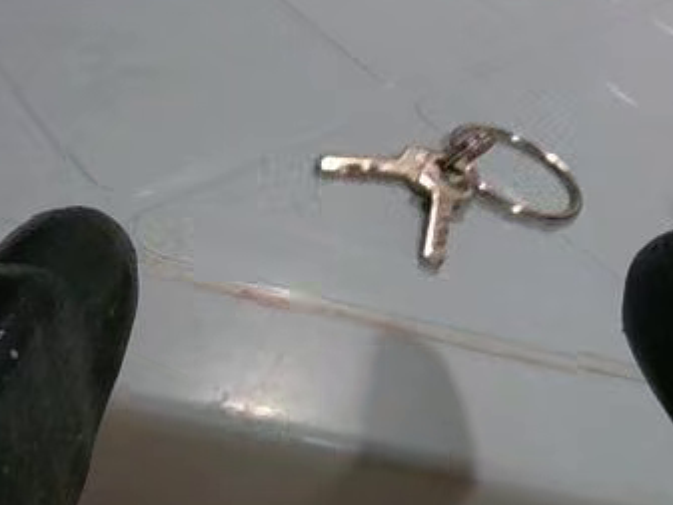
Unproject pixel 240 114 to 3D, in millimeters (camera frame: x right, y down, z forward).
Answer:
(-26, -37, 216)

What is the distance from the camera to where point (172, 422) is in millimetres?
137

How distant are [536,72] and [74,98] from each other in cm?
18.0

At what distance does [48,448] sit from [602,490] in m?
0.113

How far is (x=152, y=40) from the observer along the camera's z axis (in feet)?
0.770

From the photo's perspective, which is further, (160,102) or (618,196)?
(618,196)

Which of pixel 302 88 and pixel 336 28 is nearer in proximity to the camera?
pixel 302 88

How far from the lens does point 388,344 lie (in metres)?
0.166

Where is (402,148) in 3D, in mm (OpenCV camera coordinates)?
(19, -29, 228)

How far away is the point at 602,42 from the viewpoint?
36.1cm

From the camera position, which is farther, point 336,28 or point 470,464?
point 336,28

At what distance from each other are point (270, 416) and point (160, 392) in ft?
0.063

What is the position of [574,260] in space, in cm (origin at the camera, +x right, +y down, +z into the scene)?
(6.1, 0.2, 21.1)

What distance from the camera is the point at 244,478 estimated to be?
5.61 inches

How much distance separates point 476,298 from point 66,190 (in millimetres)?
93

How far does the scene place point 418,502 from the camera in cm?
14.8

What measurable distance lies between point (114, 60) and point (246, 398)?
117 millimetres

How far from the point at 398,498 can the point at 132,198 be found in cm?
8.3

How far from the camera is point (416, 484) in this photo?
14.6 cm

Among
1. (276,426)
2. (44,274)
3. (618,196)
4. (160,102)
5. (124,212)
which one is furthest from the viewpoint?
(618,196)

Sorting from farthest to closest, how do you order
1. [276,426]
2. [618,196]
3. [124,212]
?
[618,196]
[124,212]
[276,426]

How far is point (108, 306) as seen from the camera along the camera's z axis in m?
0.090

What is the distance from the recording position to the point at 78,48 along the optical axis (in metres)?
0.218
